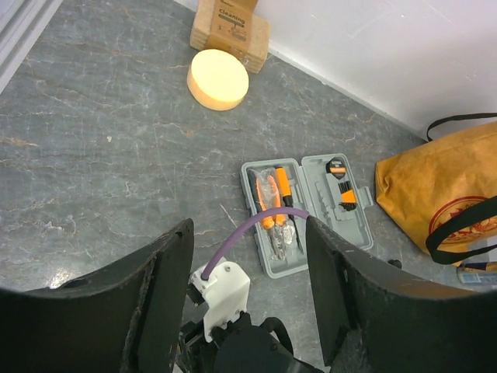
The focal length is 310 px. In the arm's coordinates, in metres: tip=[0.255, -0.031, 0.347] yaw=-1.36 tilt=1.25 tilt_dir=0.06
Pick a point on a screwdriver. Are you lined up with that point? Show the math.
Screwdriver: at (282, 176)
Spot straight below the gripper: (150, 274)
Error right in the image: about 0.208 m
Error up in the image: about 0.176 m
Image right, in the arm's axes = (cos(yaw), sin(yaw)) = (cos(-1.36), sin(-1.36)) = (0.209, -0.978)
Image up, in the arm's axes = (-sin(yaw), cos(yaw)) = (0.978, 0.209)
Move = error right * image right + error up * image up = 0.208 * (0.209, -0.978) + 0.176 * (0.978, 0.209) = (0.216, -0.167) m
New position = tip + move = (0.255, -0.031) + (0.216, -0.167) = (0.471, -0.198) m
Length of the move = sqrt(0.216^2 + (-0.167)^2) = 0.273 m
Lined up (within 0.02 m)? 0.273 >= 0.02, so no
